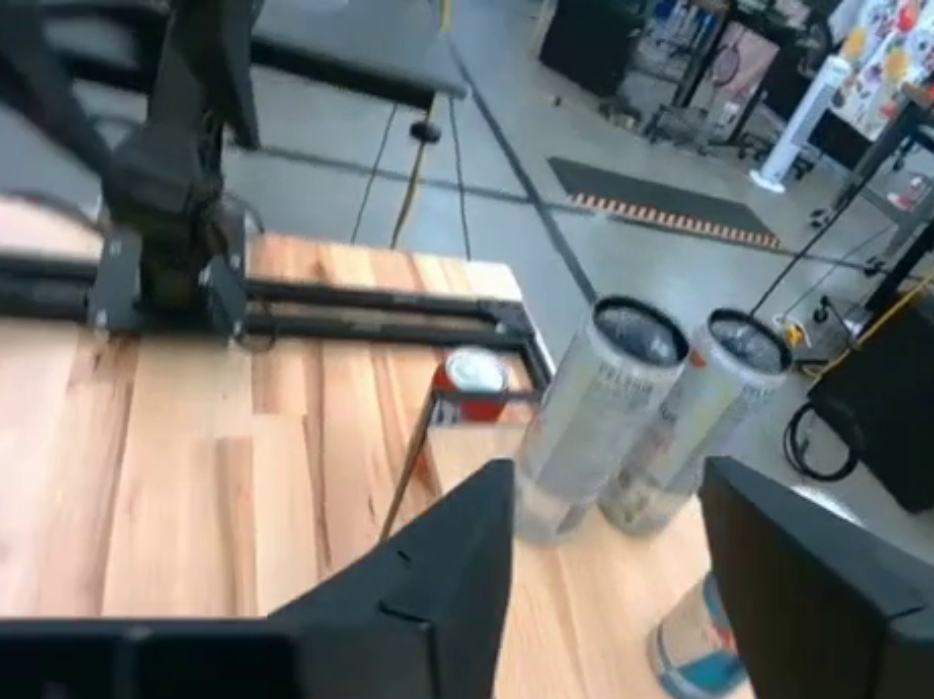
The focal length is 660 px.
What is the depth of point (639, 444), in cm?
40.8
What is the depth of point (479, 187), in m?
2.937
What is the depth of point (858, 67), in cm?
506.7
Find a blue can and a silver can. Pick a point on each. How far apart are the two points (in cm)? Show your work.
Blue can: pixel (695, 661), depth ≈ 34.1 cm
Silver can: pixel (629, 347), depth ≈ 32.0 cm
Difference in the image plane ≈ 16.7 cm
Depth difference = 34.1 − 32.0 = 2.1 cm
Straight-line distance = √(difference in the image plane² + depth difference²) = √(16.7² + 2.1²) = 16.8 cm
